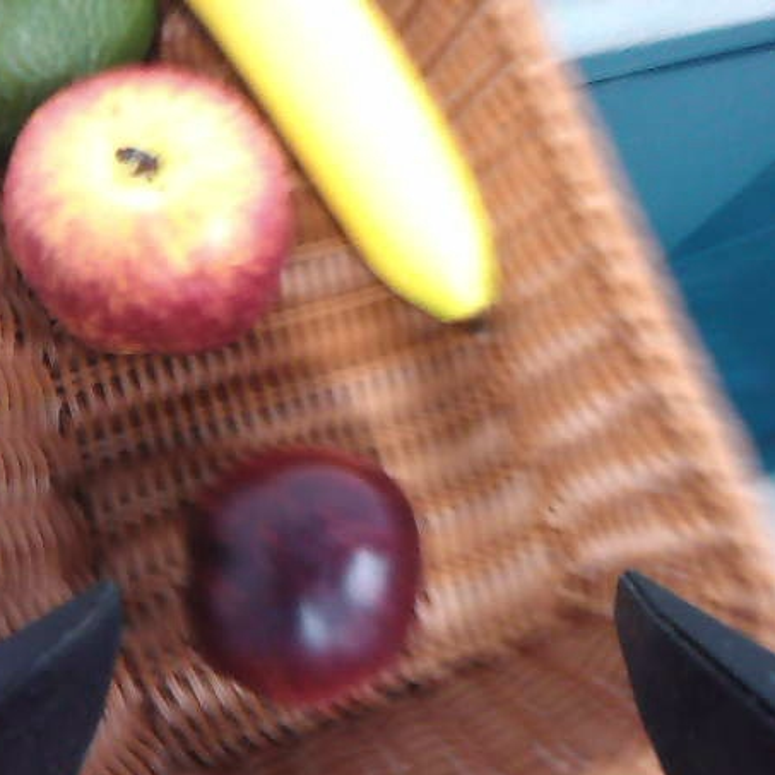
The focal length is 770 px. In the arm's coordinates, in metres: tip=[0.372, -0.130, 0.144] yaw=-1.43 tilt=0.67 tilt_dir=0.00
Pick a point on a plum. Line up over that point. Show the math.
Plum: pixel (305, 573)
Spot straight below the gripper: (353, 615)
Error right in the picture ≈ -0.010 m
Error up in the picture ≈ 0.009 m
Picture right, in the arm's axes = (cos(yaw), sin(yaw)) = (cos(-1.43), sin(-1.43)) = (0.140, -0.990)
Picture up, in the arm's axes = (-sin(yaw), cos(yaw)) = (0.990, 0.140)
Move = error right * picture right + error up * picture up = -0.010 * (0.140, -0.990) + 0.009 * (0.990, 0.140) = (0.008, 0.011) m
Goal = tip + move = (0.372, -0.130) + (0.008, 0.011) = (0.380, -0.119) m
Length of the move = sqrt(0.008^2 + 0.011^2) = 0.014 m
Lined up before the move (within 0.02 m)? 0.014 < 0.02, so yes
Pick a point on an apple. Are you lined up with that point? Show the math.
Apple: pixel (146, 206)
Spot straight below the gripper: (353, 615)
Error right in the picture ≈ -0.047 m
Error up in the picture ≈ 0.088 m
Picture right, in the arm's axes = (cos(yaw), sin(yaw)) = (cos(-1.43), sin(-1.43)) = (0.140, -0.990)
Picture up, in the arm's axes = (-sin(yaw), cos(yaw)) = (0.990, 0.140)
Move = error right * picture right + error up * picture up = -0.047 * (0.140, -0.990) + 0.088 * (0.990, 0.140) = (0.081, 0.059) m
Goal = tip + move = (0.372, -0.130) + (0.081, 0.059) = (0.453, -0.071) m
Length of the move = sqrt(0.081^2 + 0.059^2) = 0.100 m
Lined up (within 0.02 m)? 0.100 >= 0.02, so no
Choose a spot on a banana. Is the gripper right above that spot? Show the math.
Banana: pixel (351, 146)
Spot straight below the gripper: (353, 615)
Error right in the picture ≈ 0.001 m
Error up in the picture ≈ 0.126 m
Picture right, in the arm's axes = (cos(yaw), sin(yaw)) = (cos(-1.43), sin(-1.43)) = (0.140, -0.990)
Picture up, in the arm's axes = (-sin(yaw), cos(yaw)) = (0.990, 0.140)
Move = error right * picture right + error up * picture up = 0.001 * (0.140, -0.990) + 0.126 * (0.990, 0.140) = (0.125, 0.017) m
Goal = tip + move = (0.372, -0.130) + (0.125, 0.017) = (0.497, -0.113) m
Length of the move = sqrt(0.125^2 + 0.017^2) = 0.126 m
Lined up (within 0.02 m)? 0.126 >= 0.02, so no
